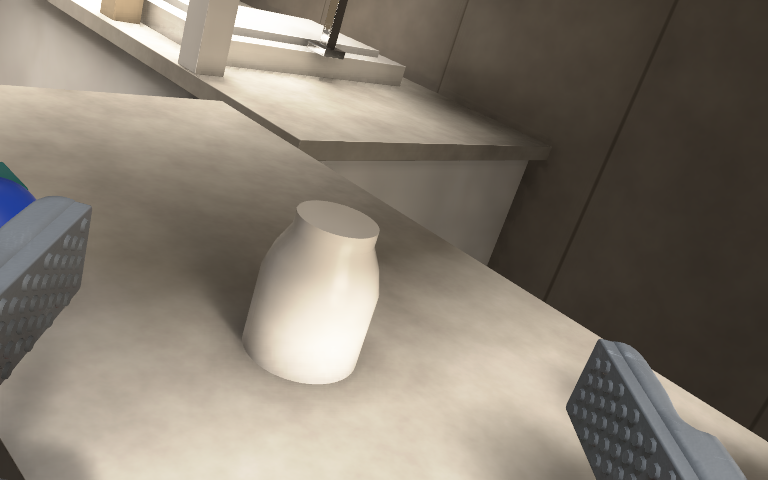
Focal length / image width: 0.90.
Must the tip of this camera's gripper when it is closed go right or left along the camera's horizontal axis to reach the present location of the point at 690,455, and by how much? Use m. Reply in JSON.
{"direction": "right", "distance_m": 0.061}

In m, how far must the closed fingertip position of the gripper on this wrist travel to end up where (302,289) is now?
0.378

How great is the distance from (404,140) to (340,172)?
0.156m

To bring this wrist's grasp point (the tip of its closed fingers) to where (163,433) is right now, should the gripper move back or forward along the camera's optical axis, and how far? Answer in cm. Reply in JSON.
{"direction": "forward", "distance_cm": 30.5}

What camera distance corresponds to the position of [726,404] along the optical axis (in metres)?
1.685

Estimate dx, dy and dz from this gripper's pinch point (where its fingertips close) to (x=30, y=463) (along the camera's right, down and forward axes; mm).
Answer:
(-197, 114, 251)

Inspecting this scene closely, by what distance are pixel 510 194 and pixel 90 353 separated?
153.9 cm

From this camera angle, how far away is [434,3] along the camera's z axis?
7.084 ft

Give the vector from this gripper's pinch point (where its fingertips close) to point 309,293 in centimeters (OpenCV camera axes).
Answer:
(-4.8, 2.4, 37.3)

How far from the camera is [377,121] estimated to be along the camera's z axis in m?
1.524

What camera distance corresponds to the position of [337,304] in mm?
530

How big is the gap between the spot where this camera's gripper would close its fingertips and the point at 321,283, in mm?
375

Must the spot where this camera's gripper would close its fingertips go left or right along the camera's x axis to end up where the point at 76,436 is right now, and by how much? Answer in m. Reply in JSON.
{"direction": "left", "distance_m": 0.183}

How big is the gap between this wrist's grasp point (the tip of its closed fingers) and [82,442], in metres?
0.347

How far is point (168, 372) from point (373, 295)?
165 mm

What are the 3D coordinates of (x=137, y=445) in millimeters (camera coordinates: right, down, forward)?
(-156, 130, 440)

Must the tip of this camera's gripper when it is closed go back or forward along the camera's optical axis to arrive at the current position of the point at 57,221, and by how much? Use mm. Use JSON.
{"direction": "back", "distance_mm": 22}

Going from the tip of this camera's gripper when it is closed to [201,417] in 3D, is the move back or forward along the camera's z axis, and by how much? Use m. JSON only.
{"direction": "forward", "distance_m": 0.330}

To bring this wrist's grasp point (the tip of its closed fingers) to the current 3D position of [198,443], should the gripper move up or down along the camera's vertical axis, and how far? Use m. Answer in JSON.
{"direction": "down", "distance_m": 0.118}

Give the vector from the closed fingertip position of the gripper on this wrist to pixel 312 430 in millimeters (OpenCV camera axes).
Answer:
(-44, 122, 352)
